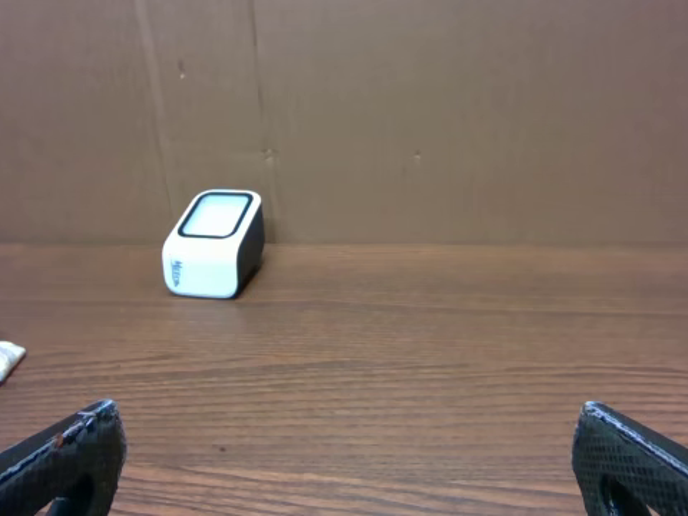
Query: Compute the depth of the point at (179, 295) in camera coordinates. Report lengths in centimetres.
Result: It's roughly 52.3 centimeters from the lens.
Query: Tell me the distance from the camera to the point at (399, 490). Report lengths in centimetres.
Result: Around 28.7 centimeters.
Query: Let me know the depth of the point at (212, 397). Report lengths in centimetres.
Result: It's 37.0 centimeters away.
